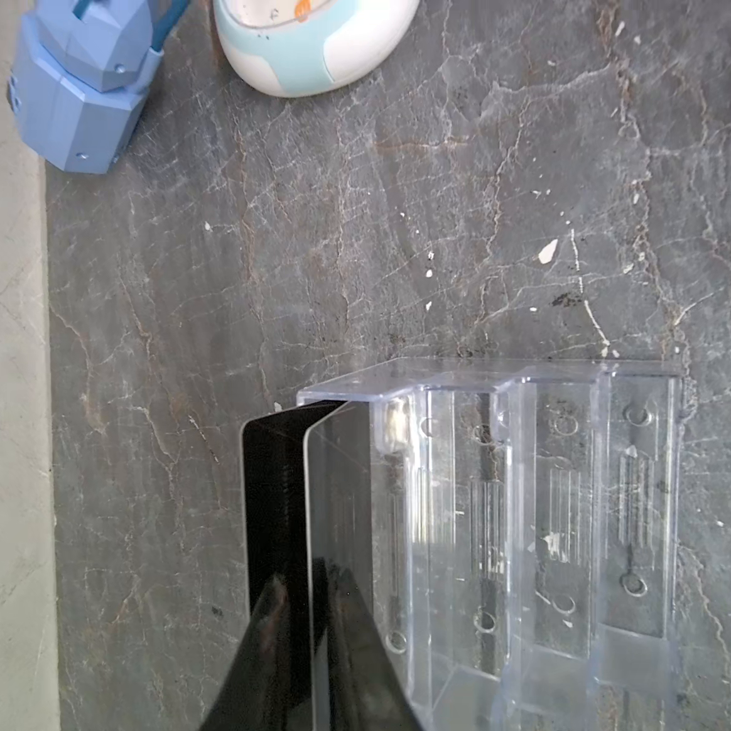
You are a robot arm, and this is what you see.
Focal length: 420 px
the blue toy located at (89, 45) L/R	left
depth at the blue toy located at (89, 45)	19.2 cm
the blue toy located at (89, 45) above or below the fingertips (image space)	above
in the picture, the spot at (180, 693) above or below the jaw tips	below
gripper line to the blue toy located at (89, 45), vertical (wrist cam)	12.0 cm up
